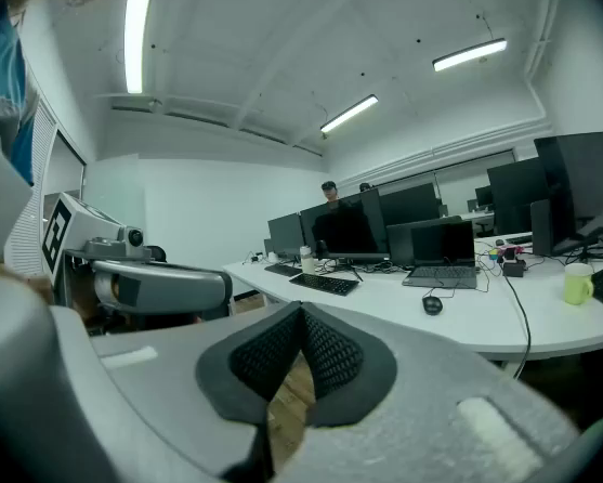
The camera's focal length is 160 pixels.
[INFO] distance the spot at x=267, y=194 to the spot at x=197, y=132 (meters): 1.83
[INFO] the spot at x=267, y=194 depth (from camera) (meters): 3.19
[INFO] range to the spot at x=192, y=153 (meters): 2.29
